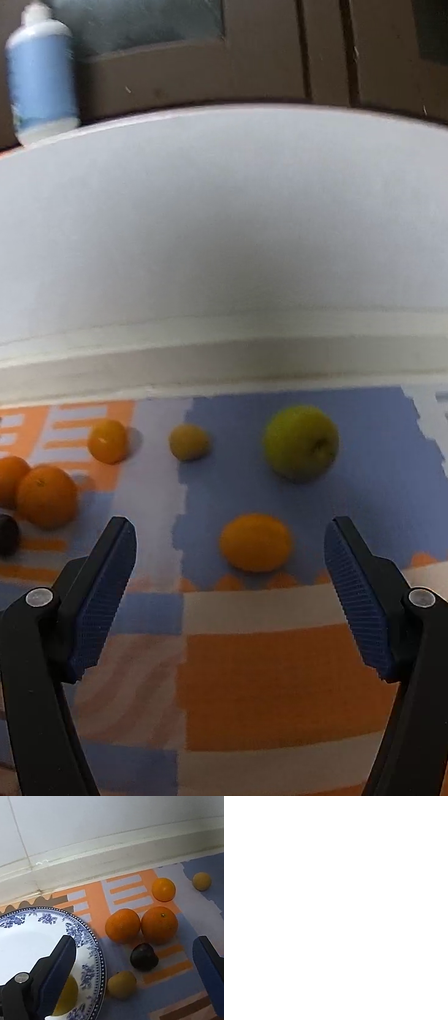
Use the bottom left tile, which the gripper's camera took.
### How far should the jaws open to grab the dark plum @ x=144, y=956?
1.0 inches

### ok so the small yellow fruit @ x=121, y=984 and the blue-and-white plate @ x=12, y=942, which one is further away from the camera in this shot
The blue-and-white plate

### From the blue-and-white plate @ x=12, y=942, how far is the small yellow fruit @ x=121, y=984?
6.4 inches

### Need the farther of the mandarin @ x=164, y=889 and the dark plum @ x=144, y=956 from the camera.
The mandarin

